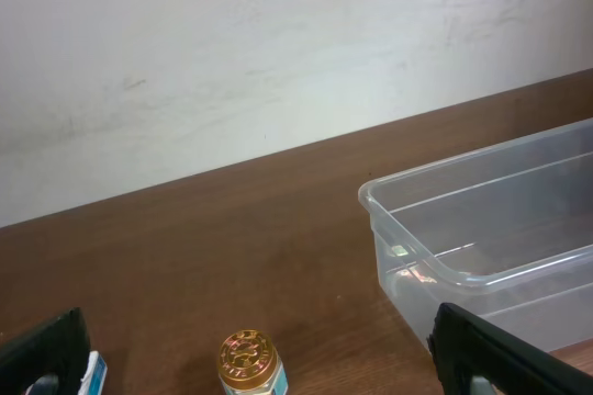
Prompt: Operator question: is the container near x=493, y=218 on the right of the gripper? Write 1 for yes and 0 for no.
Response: 1

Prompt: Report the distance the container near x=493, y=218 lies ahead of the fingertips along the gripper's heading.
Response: 225 mm forward.

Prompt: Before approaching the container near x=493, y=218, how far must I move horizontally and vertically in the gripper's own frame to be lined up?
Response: 219 mm right, 94 mm down.

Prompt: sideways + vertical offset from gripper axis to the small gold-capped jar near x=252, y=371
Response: 7 mm left, 118 mm down.

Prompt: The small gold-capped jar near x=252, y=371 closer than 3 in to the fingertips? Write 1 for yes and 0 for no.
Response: 0

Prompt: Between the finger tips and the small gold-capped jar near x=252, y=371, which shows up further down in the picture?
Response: The small gold-capped jar near x=252, y=371.

